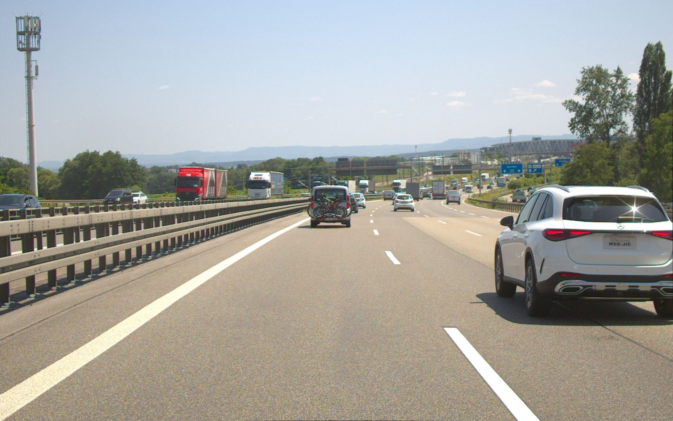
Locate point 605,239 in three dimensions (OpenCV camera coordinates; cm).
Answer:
(289, 35, 1284)

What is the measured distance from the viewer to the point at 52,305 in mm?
16105

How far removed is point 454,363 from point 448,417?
2627 mm

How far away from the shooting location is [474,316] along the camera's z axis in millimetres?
15051

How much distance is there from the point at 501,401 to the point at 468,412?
1.67 ft

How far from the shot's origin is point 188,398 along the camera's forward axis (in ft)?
29.6

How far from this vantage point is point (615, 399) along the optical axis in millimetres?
8966

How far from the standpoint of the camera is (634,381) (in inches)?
393

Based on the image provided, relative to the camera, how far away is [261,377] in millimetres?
9987

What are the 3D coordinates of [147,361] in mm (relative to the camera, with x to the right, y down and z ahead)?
(-1706, 1409, 10957)

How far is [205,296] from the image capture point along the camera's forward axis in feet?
57.8

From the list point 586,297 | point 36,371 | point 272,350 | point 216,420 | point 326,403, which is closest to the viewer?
point 216,420

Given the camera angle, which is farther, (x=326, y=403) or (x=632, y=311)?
(x=632, y=311)

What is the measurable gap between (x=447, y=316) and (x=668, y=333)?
2771 millimetres

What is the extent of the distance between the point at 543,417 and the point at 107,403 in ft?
10.4

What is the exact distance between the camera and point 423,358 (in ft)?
37.1

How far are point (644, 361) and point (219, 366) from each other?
3.93 metres

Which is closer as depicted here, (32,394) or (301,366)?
(32,394)

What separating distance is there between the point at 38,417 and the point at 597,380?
458 centimetres

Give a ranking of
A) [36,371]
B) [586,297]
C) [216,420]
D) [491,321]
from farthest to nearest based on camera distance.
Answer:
[491,321] → [586,297] → [36,371] → [216,420]

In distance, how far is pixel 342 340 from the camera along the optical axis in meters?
12.6

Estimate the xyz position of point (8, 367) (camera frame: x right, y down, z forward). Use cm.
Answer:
(-287, 141, 1056)
